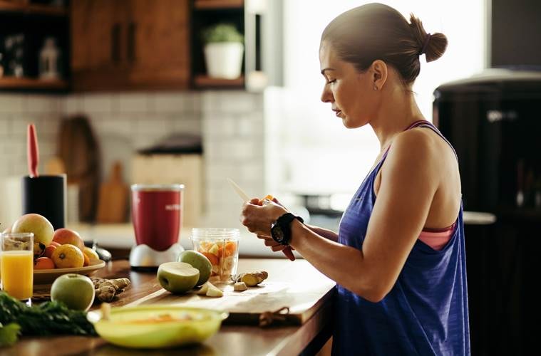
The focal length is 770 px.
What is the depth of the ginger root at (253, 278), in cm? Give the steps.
Edge pixels: (235, 281), (268, 277)
Real size ≈ 8.3 cm
Size in pixels = √((268 − 235)² + (281 − 277)²) = 33 px
Distance = focal length × real size ÷ size in pixels = 770 × 8.3 ÷ 33 = 193.7 cm
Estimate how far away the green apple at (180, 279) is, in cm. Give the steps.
Edge pixels: (156, 277), (199, 277)
Real size ≈ 10.3 cm
Size in pixels = 199 − 156 = 43 px
Distance = focal length × real size ÷ size in pixels = 770 × 10.3 ÷ 43 = 184.4 cm
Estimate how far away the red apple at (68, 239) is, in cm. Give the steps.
Edge pixels: (53, 234), (83, 242)
Real size ≈ 8.3 cm
Size in pixels = √((83 − 53)² + (242 − 234)²) = 31 px
Distance = focal length × real size ÷ size in pixels = 770 × 8.3 ÷ 31 = 206.2 cm
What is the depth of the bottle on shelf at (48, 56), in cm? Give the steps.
Edge pixels: (50, 36), (50, 80)
Real size ≈ 26.1 cm
Size in pixels = 80 − 36 = 44 px
Distance = focal length × real size ÷ size in pixels = 770 × 26.1 ÷ 44 = 456.8 cm
